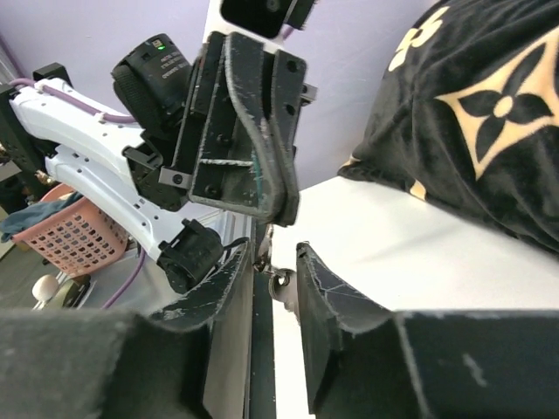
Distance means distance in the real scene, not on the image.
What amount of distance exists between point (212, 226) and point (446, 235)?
0.49 metres

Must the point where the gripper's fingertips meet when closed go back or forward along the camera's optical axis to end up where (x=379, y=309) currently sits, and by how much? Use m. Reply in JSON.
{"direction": "back", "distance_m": 0.071}

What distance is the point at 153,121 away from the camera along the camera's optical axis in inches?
10.71

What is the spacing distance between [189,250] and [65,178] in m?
0.19

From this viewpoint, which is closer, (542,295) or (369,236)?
(542,295)

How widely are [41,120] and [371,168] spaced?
1.694 feet

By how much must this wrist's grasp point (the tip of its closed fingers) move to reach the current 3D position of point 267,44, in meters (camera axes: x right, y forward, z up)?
(-0.005, 0.058, 0.119)

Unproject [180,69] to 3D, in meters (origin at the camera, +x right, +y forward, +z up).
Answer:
(-0.075, 0.258, 0.108)

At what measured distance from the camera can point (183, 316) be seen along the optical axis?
0.07 metres

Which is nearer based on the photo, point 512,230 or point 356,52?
point 512,230

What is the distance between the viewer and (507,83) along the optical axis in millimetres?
356

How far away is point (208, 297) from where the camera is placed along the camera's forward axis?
0.09 meters

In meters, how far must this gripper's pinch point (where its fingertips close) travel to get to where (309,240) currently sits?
0.45

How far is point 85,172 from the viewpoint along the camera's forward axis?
1.459 ft

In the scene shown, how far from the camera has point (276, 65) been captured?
0.20 m

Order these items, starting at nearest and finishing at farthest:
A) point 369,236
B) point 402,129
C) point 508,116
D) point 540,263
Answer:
point 508,116 < point 540,263 < point 402,129 < point 369,236

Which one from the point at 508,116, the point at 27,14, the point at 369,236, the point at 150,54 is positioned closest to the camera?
the point at 150,54

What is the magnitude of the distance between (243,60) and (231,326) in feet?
0.49

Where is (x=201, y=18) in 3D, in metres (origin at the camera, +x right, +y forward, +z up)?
(-0.139, 0.602, 0.342)

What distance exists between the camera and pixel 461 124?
403 millimetres

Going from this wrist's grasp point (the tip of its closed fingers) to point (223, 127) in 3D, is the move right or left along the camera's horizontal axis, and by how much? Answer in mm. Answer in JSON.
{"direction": "left", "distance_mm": 29}

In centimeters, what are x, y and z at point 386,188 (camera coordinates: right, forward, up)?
(19.5, 62.1, 3.9)

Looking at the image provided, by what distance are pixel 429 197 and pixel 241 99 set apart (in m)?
0.44

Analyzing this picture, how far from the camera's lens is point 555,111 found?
0.32 meters

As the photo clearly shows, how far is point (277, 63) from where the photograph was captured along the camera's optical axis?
196 mm

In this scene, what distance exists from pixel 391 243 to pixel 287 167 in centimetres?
40.3

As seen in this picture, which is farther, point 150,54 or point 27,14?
point 27,14
